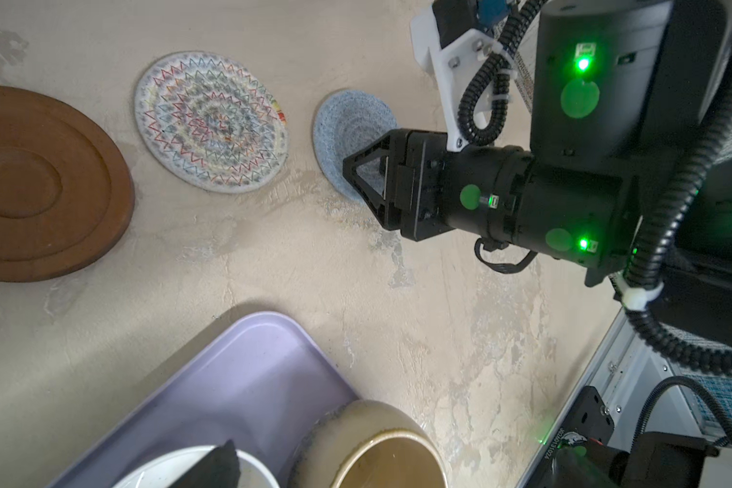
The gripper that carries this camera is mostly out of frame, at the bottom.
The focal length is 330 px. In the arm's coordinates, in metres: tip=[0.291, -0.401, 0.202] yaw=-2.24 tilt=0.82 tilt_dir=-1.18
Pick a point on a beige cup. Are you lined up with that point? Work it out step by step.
Beige cup: pixel (366, 487)
Going straight down, the gripper lands at: (280, 402)
Offset right in the image ~ 0.062 m
Offset up in the image ~ -0.058 m
Image right, in the arm's axes = (cos(yaw), sin(yaw)) = (cos(-2.24), sin(-2.24)) = (-0.620, -0.784)
Image up, in the arm's axes = (-sin(yaw), cos(yaw)) = (0.784, -0.620)
Move = offset right * image right + offset up * image up = 0.062 * (-0.620, -0.784) + (-0.058) * (0.784, -0.620) = (-0.084, -0.013) m
Target = tip + move = (0.291, -0.401) + (-0.084, -0.013) = (0.207, -0.414) m
Length of the move = sqrt((-0.084)**2 + (-0.013)**2) = 0.085 m
Lined up (within 0.02 m)? 0.085 >= 0.02, so no
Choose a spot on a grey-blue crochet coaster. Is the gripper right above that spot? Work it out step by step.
Grey-blue crochet coaster: pixel (356, 118)
Going straight down, the gripper lands at: (280, 402)
Offset right in the image ~ 0.050 m
Offset up in the image ~ 0.243 m
Image right, in the arm's axes = (cos(yaw), sin(yaw)) = (cos(-2.24), sin(-2.24)) = (-0.620, -0.784)
Image up, in the arm's axes = (-sin(yaw), cos(yaw)) = (0.784, -0.620)
Move = offset right * image right + offset up * image up = 0.050 * (-0.620, -0.784) + 0.243 * (0.784, -0.620) = (0.160, -0.190) m
Target = tip + move = (0.291, -0.401) + (0.160, -0.190) = (0.451, -0.591) m
Length of the move = sqrt(0.160**2 + (-0.190)**2) = 0.248 m
Lined up (within 0.02 m)? 0.248 >= 0.02, so no
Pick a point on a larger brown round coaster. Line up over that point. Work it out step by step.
Larger brown round coaster: pixel (39, 180)
Going straight down, the gripper lands at: (280, 402)
Offset right in the image ~ -0.154 m
Offset up in the image ~ 0.130 m
Image right, in the arm's axes = (cos(yaw), sin(yaw)) = (cos(-2.24), sin(-2.24)) = (-0.620, -0.784)
Image up, in the arm's axes = (-sin(yaw), cos(yaw)) = (0.784, -0.620)
Move = offset right * image right + offset up * image up = -0.154 * (-0.620, -0.784) + 0.130 * (0.784, -0.620) = (0.197, 0.040) m
Target = tip + move = (0.291, -0.401) + (0.197, 0.040) = (0.488, -0.361) m
Length of the move = sqrt(0.197**2 + 0.040**2) = 0.201 m
Lined up before the move (within 0.02 m)? 0.201 >= 0.02, so no
